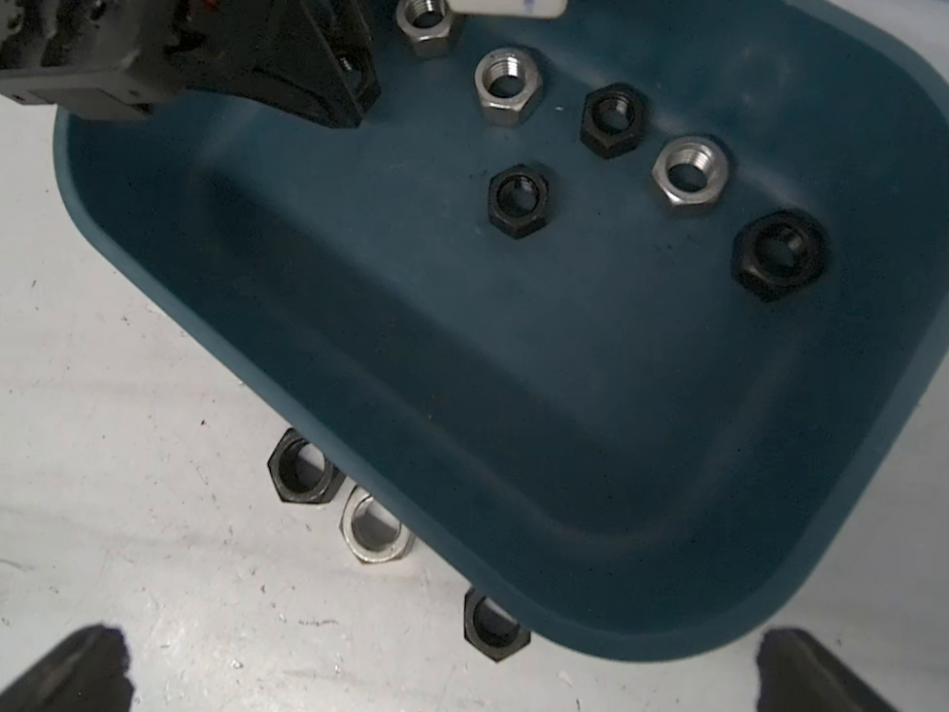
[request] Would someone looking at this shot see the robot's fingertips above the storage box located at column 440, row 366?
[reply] no
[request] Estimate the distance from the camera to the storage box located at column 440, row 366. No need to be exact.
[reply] 23 centimetres
